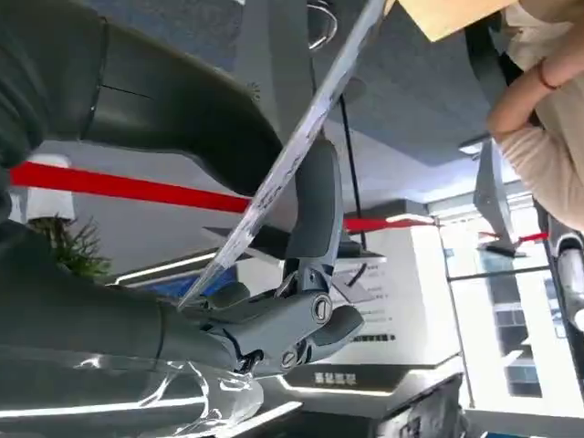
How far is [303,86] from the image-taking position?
4.196 ft

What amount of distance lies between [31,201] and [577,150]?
2.770 metres

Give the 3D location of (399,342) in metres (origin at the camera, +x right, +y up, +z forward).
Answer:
(1.285, -1.488, 4.758)

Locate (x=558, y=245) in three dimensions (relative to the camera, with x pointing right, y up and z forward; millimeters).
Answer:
(1001, -98, 1497)

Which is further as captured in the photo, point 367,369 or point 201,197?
point 367,369

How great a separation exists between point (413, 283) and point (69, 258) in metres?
3.694

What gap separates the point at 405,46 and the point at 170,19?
1.110m

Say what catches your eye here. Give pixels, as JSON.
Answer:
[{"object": "card", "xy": [296, 155]}]

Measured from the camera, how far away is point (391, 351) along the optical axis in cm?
479.8

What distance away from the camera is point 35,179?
2.423 feet

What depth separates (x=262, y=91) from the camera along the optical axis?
118.4cm

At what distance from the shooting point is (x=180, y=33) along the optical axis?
164.7 centimetres

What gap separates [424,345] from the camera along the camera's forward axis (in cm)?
461.7

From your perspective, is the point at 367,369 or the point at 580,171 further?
the point at 367,369

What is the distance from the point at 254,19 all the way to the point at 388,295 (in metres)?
4.149

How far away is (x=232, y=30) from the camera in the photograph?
168.7 cm

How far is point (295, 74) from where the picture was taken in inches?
49.48
